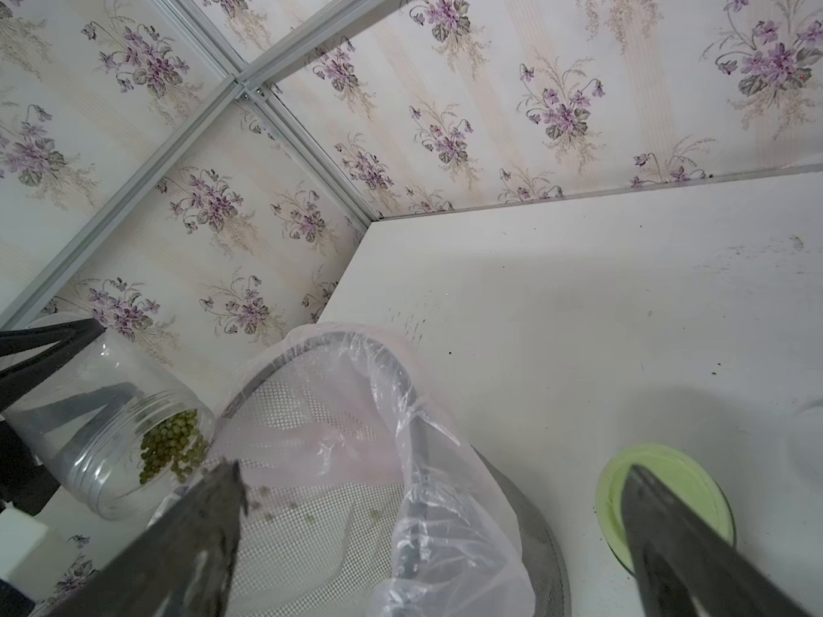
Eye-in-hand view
How far must I push the gripper forward so the fingertips line up with the green lid seen at [681, 473]?

0.125 metres

Would you say the jar seen at [85, 416] is less than 0.39 metres from the gripper's fingertips?

yes

which way to nudge the arm for the green lid seen at [681, 473], left or right

right

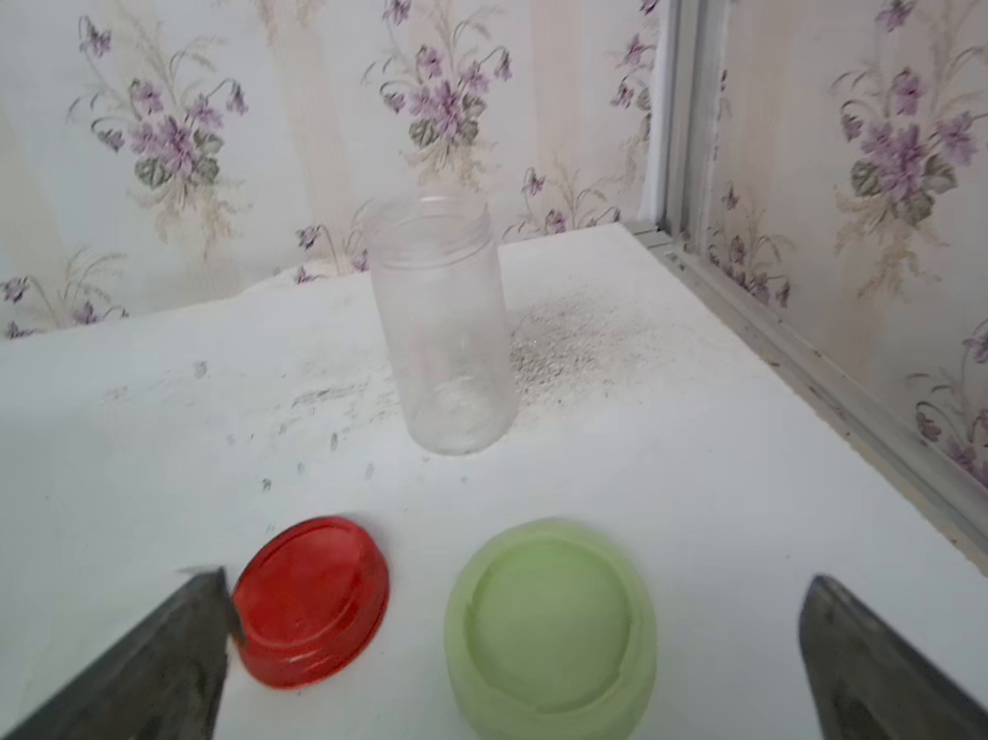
How far must I push the gripper forward so the fingertips line up with the green lid seen at [549, 640]?

0.073 metres

Would you say the red lid seen at [312, 585] is less than 0.3 metres from the gripper's fingertips?

yes

which way to nudge the arm for the green lid seen at [549, 640], left or right

right

